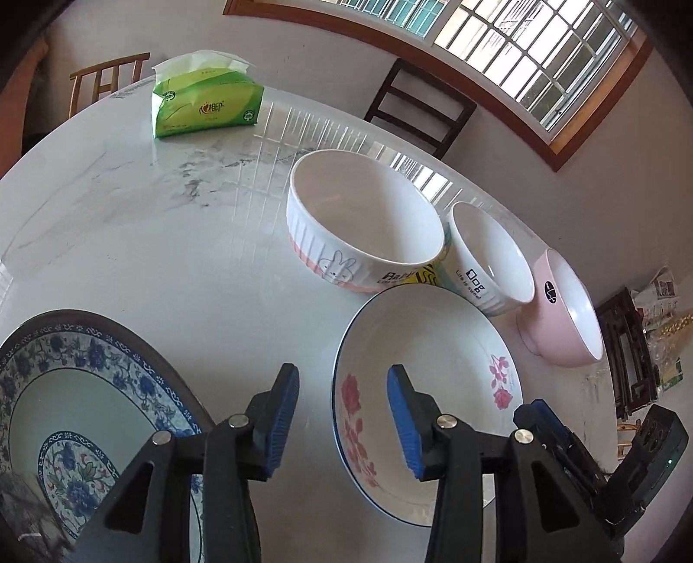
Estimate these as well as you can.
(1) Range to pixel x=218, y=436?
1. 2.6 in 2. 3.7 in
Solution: 1.
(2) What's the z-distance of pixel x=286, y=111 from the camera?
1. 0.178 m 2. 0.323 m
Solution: 2.
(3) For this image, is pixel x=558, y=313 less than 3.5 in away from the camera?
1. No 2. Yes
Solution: 1.
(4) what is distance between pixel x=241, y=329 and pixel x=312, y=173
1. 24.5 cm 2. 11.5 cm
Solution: 2.
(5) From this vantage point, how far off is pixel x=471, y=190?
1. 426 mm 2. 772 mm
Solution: 1.
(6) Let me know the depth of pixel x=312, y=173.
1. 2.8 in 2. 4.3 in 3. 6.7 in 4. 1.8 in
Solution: 3.
